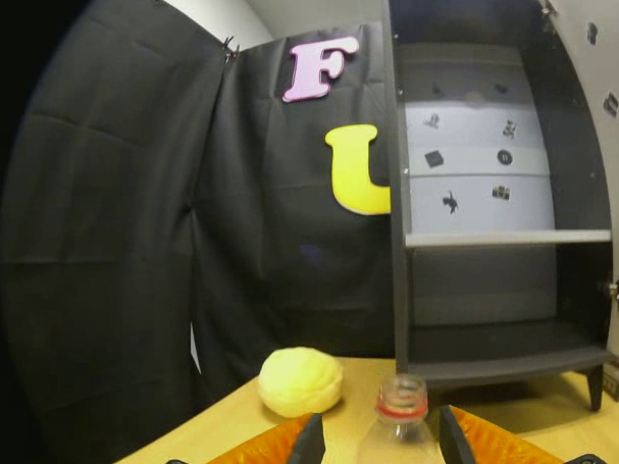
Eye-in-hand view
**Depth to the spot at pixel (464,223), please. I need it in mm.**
About 698 mm

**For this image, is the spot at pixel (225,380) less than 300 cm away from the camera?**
Yep

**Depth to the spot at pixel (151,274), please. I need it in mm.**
About 1051 mm

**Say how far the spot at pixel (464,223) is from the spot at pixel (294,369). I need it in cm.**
About 52.4 cm

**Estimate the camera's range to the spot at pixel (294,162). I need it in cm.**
About 109.0 cm

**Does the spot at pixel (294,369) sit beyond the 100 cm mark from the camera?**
Nope

